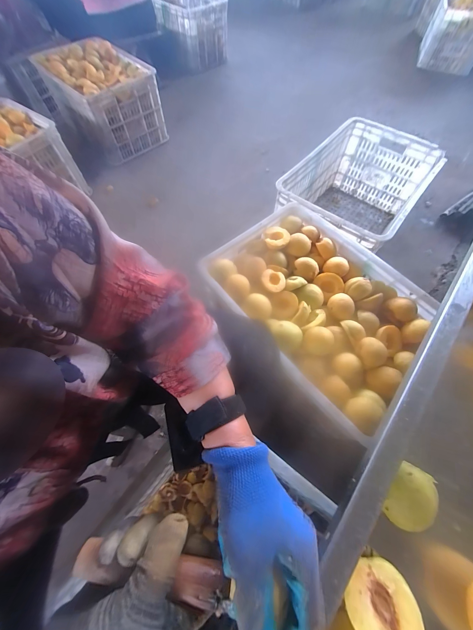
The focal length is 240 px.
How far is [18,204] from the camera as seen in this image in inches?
5.47

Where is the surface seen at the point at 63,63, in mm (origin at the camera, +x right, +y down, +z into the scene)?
(-753, -1098, 1045)

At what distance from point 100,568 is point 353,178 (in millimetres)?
1290

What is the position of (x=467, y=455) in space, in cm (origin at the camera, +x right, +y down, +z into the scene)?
(28.5, 17.3, 29.6)

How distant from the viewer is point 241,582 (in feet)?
0.502

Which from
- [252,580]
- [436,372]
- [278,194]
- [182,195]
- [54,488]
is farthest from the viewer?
[182,195]

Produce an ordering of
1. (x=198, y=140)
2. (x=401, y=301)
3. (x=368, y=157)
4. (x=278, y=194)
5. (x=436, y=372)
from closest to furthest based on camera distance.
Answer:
1. (x=436, y=372)
2. (x=401, y=301)
3. (x=278, y=194)
4. (x=368, y=157)
5. (x=198, y=140)

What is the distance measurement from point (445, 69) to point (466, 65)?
0.116 metres

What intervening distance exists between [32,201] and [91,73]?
4.515 feet

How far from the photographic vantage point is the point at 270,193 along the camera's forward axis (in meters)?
1.078

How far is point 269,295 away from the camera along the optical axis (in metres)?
0.584

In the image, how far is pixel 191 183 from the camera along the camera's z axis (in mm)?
1115

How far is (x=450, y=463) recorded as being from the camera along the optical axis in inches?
11.32

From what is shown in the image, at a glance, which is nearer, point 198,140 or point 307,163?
point 307,163

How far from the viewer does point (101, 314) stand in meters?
0.196

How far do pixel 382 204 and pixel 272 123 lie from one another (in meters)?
0.773

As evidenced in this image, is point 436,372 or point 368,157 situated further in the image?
point 368,157

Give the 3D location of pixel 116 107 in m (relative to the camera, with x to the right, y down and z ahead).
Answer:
(-0.497, -0.858, 0.991)

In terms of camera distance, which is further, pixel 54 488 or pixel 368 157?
pixel 368 157

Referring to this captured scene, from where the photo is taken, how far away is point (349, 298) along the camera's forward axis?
0.559 meters

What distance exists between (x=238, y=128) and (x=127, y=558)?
1.649 meters

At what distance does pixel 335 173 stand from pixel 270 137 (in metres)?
0.478

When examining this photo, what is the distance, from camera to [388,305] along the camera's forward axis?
0.562 meters
